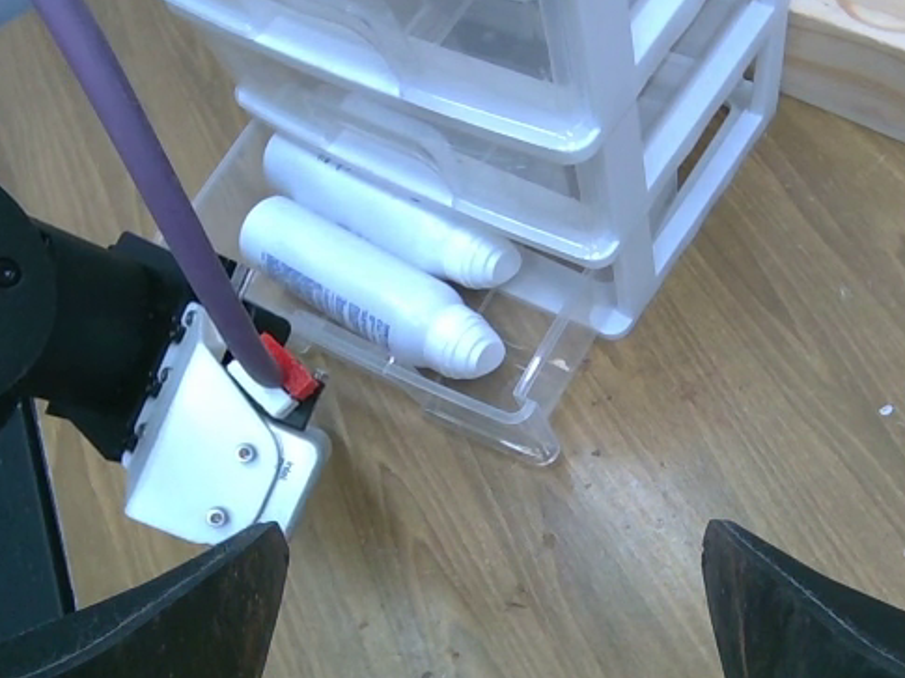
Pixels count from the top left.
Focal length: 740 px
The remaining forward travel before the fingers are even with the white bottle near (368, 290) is 0.20 meters.
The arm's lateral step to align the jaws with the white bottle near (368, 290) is 0.07 meters to the left.
